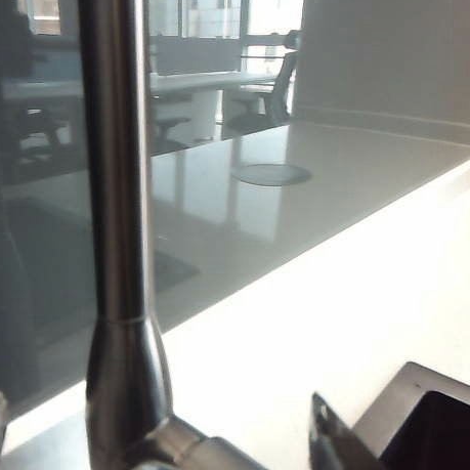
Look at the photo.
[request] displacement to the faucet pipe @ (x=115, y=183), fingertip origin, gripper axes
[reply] 2.3 cm to the left, 0.9 cm up, 9.4 cm forward.
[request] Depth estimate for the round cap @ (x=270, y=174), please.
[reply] 40.4 cm.
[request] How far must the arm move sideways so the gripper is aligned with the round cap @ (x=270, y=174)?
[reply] 6.8 cm to the right.
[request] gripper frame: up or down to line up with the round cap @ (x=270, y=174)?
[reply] Down.
